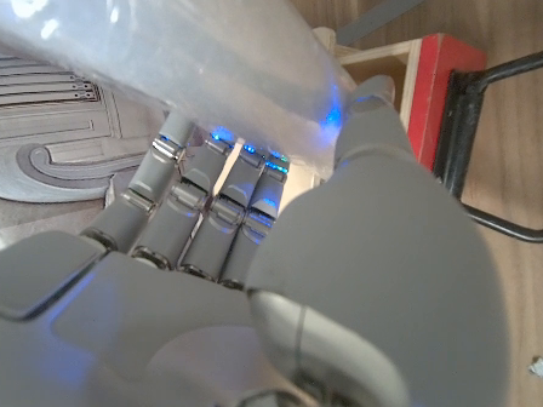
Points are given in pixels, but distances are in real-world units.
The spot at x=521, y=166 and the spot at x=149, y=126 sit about 507mm from each other.
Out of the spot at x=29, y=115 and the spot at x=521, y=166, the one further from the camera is the spot at x=29, y=115.
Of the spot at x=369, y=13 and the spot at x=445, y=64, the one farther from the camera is the spot at x=369, y=13.
